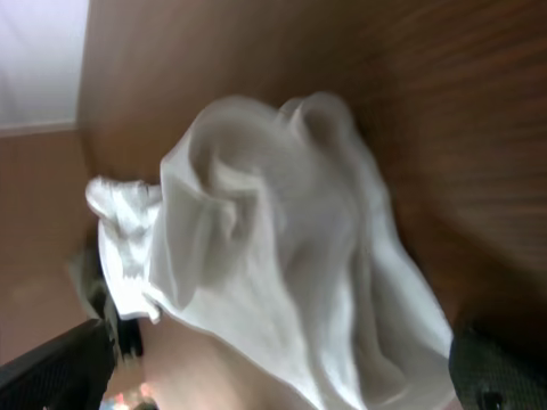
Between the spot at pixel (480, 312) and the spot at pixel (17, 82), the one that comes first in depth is the spot at pixel (480, 312).
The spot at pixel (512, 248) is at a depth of three inches.
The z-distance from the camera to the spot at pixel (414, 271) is four inches.
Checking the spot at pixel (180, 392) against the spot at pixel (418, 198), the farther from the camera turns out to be the spot at pixel (180, 392).
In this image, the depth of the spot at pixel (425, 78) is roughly four inches.
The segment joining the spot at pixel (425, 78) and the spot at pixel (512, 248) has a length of two inches.
